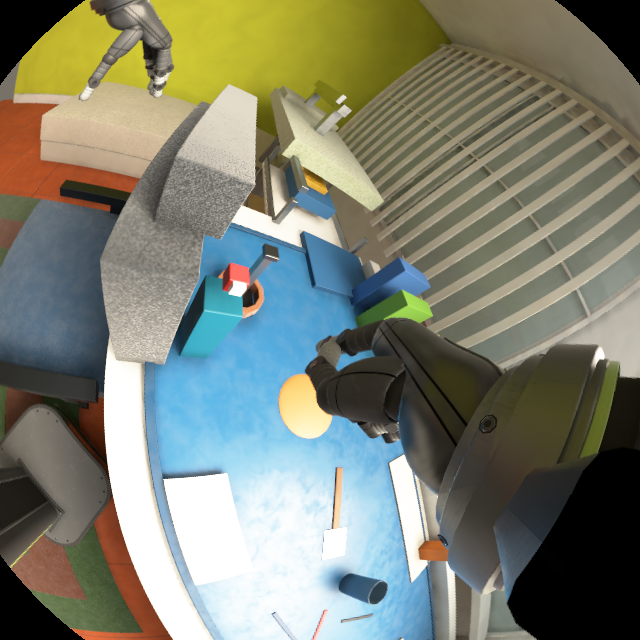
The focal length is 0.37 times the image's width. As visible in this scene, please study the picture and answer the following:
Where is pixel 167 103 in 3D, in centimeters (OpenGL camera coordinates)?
(-144.0, 204.4, -125.2)

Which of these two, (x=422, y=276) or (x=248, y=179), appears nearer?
(x=248, y=179)

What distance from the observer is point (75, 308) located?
1.342ft

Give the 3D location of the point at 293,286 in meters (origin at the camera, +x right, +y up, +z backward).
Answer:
(-0.081, 0.102, -0.724)

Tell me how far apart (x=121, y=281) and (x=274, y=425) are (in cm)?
41.8

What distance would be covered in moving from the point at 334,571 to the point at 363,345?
64.1cm

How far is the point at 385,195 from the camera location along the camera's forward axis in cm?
161.2

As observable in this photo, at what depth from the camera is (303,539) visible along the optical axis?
1.213 feet

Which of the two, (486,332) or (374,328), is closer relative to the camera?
(374,328)

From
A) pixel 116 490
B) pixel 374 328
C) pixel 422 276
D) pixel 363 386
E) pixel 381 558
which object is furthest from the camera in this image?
pixel 422 276

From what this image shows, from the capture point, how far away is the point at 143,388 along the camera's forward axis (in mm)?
340

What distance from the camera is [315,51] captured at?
135.4cm

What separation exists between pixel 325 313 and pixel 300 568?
28.55 inches

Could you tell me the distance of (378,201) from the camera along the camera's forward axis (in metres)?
1.112

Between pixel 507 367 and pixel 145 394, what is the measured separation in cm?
146.7

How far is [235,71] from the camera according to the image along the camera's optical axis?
1410 millimetres

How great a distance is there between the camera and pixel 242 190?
19.1 cm

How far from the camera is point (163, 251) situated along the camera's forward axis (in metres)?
0.186

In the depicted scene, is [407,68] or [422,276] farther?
[407,68]

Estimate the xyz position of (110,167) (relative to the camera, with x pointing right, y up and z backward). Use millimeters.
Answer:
(-1607, 1170, -1056)

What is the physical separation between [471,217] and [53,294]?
1859 millimetres

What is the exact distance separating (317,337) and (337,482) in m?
0.406

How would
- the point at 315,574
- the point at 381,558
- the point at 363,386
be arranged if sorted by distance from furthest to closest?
the point at 381,558 → the point at 315,574 → the point at 363,386
